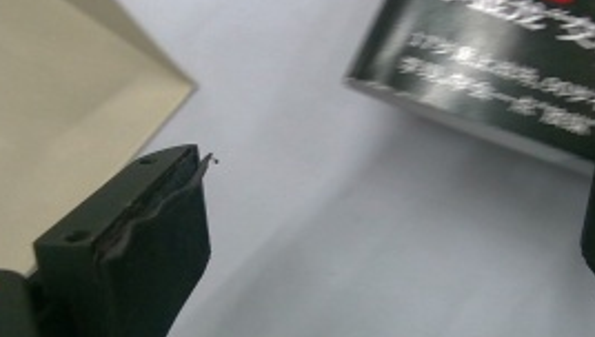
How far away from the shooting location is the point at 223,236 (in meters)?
0.14

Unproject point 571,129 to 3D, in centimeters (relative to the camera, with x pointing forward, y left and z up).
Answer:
(10.4, -6.3, 0.9)

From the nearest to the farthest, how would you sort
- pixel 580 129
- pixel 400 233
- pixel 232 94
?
1. pixel 580 129
2. pixel 400 233
3. pixel 232 94

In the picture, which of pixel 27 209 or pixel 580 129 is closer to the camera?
pixel 580 129

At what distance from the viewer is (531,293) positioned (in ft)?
0.39

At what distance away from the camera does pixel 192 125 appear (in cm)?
14.9

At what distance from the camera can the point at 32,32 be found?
16.8cm

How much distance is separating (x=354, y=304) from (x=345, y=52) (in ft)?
0.25

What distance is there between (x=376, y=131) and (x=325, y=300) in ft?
0.16

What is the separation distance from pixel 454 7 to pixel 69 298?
102mm

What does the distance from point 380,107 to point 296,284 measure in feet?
0.19

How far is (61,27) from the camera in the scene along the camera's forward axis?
0.17m

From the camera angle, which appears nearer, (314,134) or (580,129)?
(580,129)

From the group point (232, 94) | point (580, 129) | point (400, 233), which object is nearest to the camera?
point (580, 129)

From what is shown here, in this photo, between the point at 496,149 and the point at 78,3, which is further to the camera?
the point at 78,3

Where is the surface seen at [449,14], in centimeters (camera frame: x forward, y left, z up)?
(11.6, -3.8, 3.8)

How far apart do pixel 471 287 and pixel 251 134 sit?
76 mm

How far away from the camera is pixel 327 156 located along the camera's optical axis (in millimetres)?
139

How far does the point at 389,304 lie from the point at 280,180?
1.80 inches

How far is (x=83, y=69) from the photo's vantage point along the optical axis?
16.0 centimetres

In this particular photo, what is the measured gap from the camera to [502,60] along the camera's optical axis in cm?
11.1

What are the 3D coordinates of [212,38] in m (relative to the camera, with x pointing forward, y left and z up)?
(0.159, 0.026, 0.041)

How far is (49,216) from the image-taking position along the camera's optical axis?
0.14m
